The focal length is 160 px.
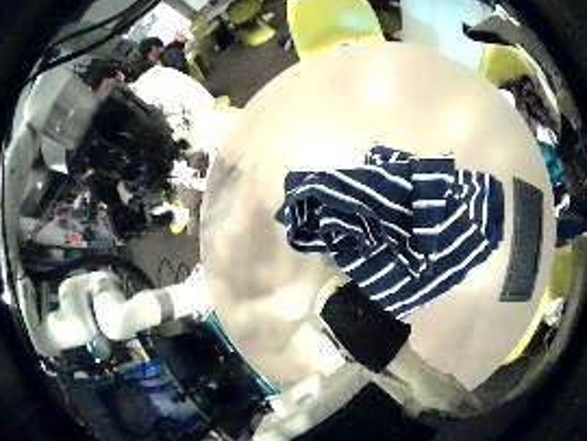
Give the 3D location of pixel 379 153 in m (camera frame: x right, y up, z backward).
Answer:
(0.130, 0.101, -0.218)

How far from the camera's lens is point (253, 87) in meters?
1.48

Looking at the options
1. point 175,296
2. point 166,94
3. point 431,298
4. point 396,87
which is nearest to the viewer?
point 431,298

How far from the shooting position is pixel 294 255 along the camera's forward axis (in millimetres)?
293

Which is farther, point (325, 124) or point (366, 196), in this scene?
point (325, 124)

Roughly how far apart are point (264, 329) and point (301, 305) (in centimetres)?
10.6

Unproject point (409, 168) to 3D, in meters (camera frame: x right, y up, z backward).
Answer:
(0.131, 0.058, -0.155)

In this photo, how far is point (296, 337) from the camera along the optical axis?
0.905 ft

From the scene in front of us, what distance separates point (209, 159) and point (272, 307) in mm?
681

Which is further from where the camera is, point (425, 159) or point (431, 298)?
point (431, 298)

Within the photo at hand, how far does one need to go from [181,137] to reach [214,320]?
0.51 m

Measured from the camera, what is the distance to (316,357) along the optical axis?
0.842 feet

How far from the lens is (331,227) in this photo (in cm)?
15.5

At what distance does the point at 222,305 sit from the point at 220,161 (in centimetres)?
35.7

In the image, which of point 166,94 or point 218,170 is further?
point 166,94

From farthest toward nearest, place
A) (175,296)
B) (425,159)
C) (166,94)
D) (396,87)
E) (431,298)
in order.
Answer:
(166,94)
(175,296)
(396,87)
(431,298)
(425,159)

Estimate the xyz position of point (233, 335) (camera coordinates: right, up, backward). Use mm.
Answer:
(-142, -277, -331)

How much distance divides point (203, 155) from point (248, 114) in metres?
0.47

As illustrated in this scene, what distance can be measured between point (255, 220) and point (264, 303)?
0.554ft

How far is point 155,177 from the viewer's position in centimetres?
18.9

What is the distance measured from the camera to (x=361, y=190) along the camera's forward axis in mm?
182

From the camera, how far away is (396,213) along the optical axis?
174 millimetres

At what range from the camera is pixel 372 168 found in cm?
17.8
